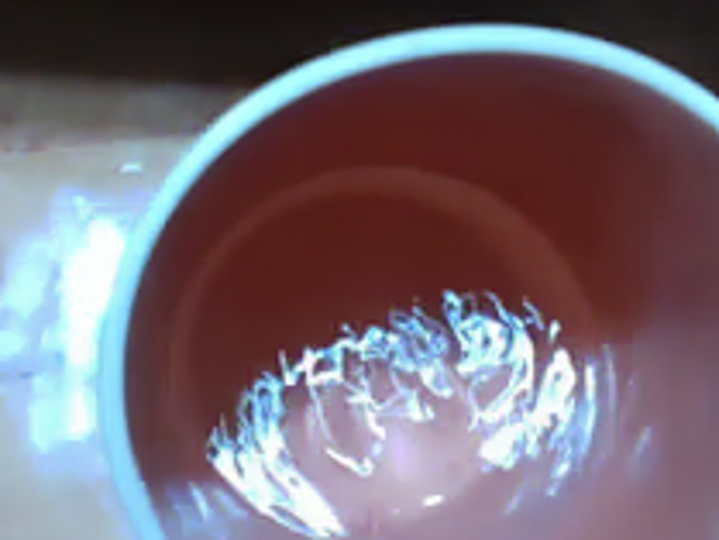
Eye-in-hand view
Find the distance between the spot at pixel (x=576, y=22) and the camera.
(a) 67.4 cm (b) 38.9 cm
(b) 38.9 cm
Please verify whether the lens is less than 100 cm from the spot at pixel (x=404, y=1).
(a) Yes (b) No
(a) Yes
For this image, determine the depth of the spot at pixel (x=18, y=225).
(a) 17.1 cm (b) 7.9 cm (c) 37.0 cm
(c) 37.0 cm
What's the 3D distance the spot at pixel (x=94, y=173) to the spot at pixel (x=404, y=1)?
(a) 8.6 cm (b) 4.3 cm (c) 12.3 cm (d) 6.1 cm
(a) 8.6 cm
quick q: the spot at pixel (x=12, y=139) under 30 cm from the cam?
(a) No (b) Yes
(a) No
i need the depth for the spot at pixel (x=36, y=479)
(a) 35.7 cm (b) 19.5 cm (c) 65.4 cm
(a) 35.7 cm
I need to know: is the spot at pixel (x=94, y=173) over 24 cm from the camera?
(a) No (b) Yes
(b) Yes
